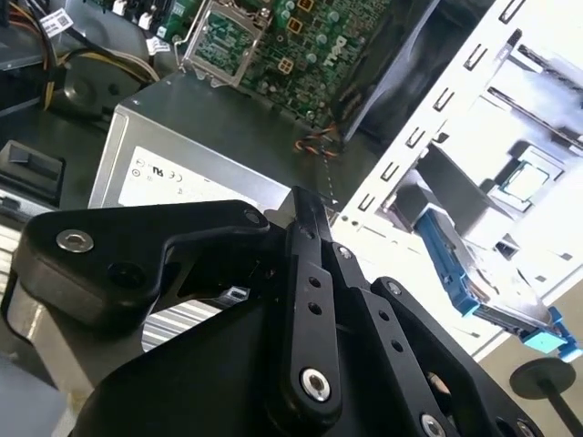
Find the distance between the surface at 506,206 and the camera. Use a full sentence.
From the viewpoint of this photo, the surface at 506,206 is 381 millimeters away.

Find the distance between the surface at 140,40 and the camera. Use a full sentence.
From the viewpoint of this photo, the surface at 140,40 is 314 millimeters away.

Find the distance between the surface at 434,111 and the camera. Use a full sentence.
From the viewpoint of this photo, the surface at 434,111 is 179 millimeters away.

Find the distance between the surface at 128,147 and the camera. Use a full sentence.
From the viewpoint of this photo, the surface at 128,147 is 207 millimeters away.

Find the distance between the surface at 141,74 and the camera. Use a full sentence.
From the viewpoint of this photo, the surface at 141,74 is 319 millimeters away.

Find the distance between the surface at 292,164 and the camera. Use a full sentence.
From the viewpoint of this photo, the surface at 292,164 is 254 millimeters away.

